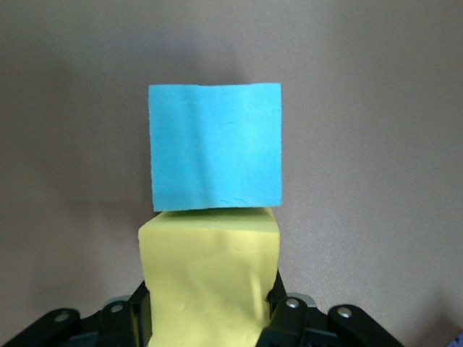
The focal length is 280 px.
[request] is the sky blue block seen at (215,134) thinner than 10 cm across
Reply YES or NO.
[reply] YES.
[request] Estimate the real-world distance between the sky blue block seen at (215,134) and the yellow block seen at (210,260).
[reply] 5.9 cm.
